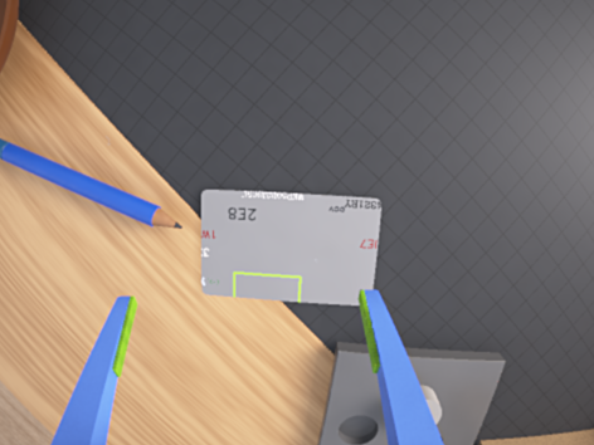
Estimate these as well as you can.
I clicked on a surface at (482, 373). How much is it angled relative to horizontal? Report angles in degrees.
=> 0
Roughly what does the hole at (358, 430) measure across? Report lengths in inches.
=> 0.9
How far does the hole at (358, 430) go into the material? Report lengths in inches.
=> 0.3
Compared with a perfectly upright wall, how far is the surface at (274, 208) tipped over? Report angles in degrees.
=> 90
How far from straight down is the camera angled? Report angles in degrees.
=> 11
